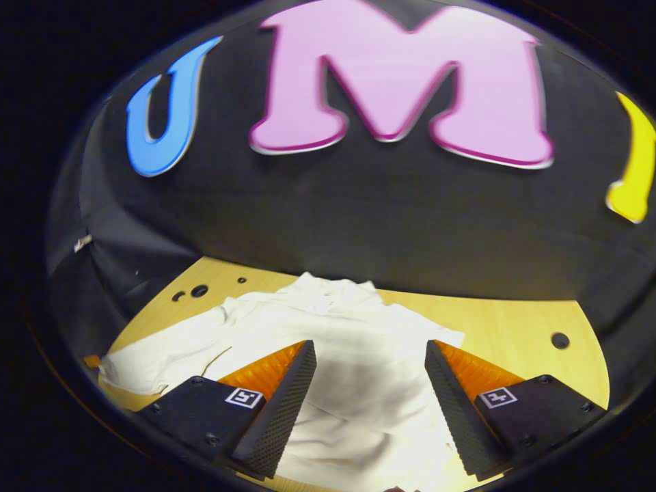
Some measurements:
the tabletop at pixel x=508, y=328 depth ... 29.7cm
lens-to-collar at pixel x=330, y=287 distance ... 47.6cm
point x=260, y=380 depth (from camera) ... 9.1cm
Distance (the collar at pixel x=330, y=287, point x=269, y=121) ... 38.2cm
